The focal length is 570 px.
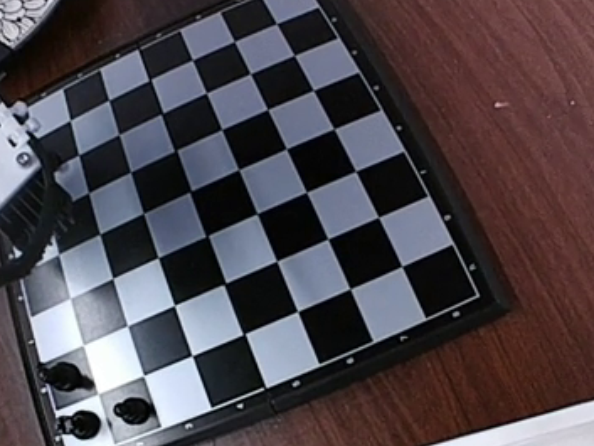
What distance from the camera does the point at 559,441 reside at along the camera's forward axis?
0.279 m

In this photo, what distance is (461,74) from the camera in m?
0.366

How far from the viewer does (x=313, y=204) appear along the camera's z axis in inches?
13.01

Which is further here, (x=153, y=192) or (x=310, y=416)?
(x=153, y=192)

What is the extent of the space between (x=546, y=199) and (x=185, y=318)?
22.8 cm

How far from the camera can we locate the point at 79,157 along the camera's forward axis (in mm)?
365

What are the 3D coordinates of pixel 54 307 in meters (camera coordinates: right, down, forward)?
(-0.151, 0.051, 0.331)

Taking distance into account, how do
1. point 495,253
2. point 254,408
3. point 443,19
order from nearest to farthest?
point 254,408 < point 495,253 < point 443,19

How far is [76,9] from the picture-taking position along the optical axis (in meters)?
0.437

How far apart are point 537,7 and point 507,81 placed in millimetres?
76

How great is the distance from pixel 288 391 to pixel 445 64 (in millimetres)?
235

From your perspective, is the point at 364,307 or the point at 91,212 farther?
the point at 91,212

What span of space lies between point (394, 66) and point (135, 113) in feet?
0.580

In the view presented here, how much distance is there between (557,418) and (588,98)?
9.08 inches

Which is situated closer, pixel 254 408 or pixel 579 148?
pixel 254 408

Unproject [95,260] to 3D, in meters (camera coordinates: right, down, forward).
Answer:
(-0.125, 0.022, 0.338)

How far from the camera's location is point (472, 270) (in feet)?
1.004

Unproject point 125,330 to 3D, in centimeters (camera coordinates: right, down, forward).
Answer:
(-10.0, 6.2, 32.0)

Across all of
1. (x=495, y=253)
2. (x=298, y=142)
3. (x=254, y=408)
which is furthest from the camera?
(x=298, y=142)

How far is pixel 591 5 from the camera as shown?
1.229 ft

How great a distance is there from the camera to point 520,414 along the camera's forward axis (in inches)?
11.46

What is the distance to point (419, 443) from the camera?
0.964 ft

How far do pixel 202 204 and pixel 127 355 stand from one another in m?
0.100
